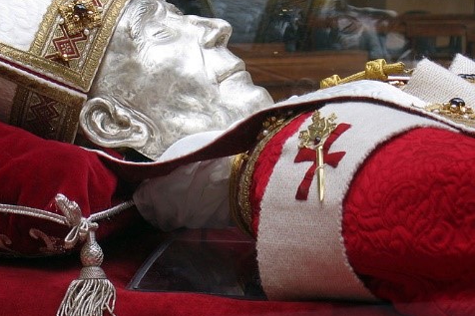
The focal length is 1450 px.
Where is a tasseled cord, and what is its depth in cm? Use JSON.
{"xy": [90, 277], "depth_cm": 117.0}
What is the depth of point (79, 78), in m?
1.334
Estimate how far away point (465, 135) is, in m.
1.103
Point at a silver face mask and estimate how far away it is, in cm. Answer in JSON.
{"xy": [167, 80], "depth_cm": 135.0}
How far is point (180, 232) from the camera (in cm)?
128.2
